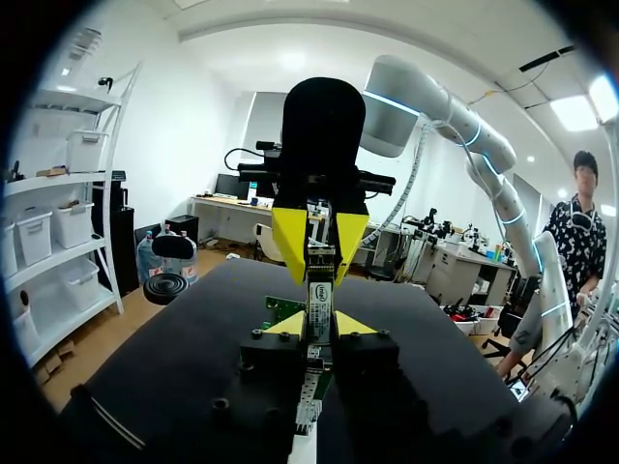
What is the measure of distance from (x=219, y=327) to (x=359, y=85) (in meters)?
2.94

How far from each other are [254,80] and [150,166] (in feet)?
6.40

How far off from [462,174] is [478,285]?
2.00 metres

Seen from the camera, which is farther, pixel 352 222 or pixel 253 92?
pixel 253 92

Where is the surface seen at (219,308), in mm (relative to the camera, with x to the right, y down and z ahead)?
(-204, 148, 363)

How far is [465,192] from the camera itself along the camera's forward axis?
273.3cm

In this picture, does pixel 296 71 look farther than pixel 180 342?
Yes

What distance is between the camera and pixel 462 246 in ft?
5.40

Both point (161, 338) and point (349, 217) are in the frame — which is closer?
point (349, 217)

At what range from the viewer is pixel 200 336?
0.27 meters

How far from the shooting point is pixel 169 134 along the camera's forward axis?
1.67 meters

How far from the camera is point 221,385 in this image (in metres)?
0.20

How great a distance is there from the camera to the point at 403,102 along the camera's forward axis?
23.4 cm

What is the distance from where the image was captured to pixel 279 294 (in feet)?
1.59

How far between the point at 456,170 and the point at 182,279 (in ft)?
12.44

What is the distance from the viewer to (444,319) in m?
0.45

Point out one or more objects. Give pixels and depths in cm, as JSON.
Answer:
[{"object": "optical module", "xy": [321, 290], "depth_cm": 11.1}]

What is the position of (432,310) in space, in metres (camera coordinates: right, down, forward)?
(0.330, 0.216, 0.496)
